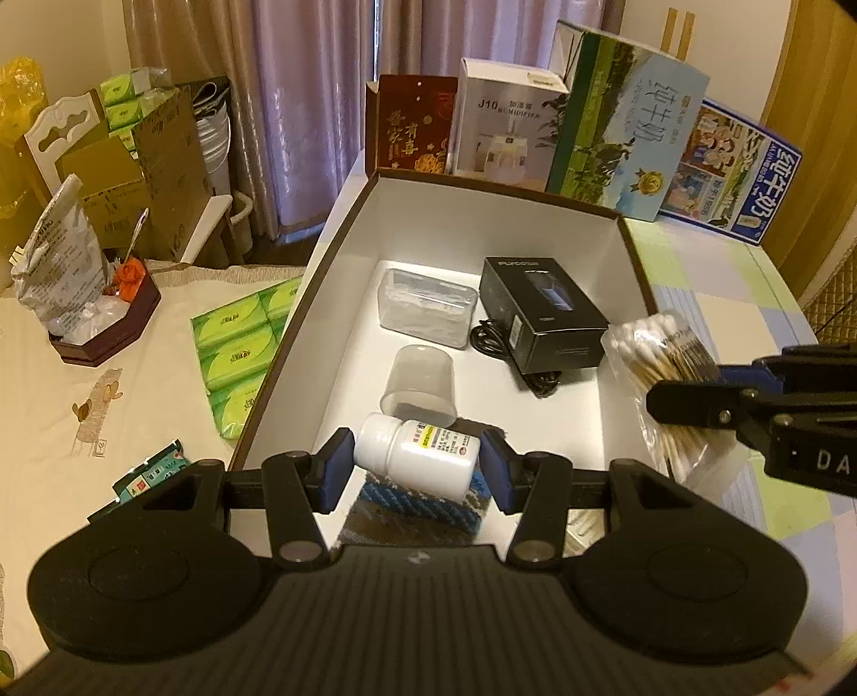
What's the span of the white pill bottle along its longest direction? Answer in centimetres.

4.5

Depth-wise, which is further back, the white pill bottle or the box @ (x=507, y=119)?

box

